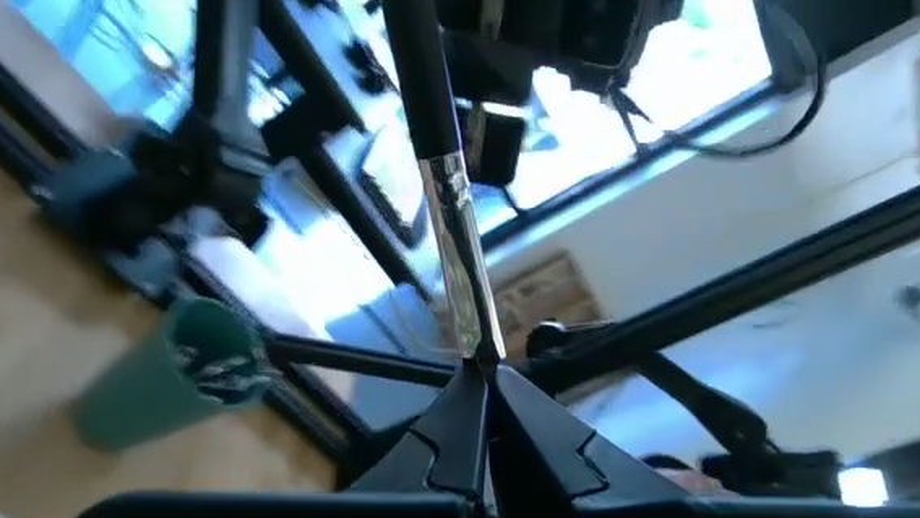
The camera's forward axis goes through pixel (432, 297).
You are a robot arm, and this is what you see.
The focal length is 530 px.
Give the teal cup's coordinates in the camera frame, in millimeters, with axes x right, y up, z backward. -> (-191, -68, -346)
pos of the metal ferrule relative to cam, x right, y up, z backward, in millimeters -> (2, 23, -98)
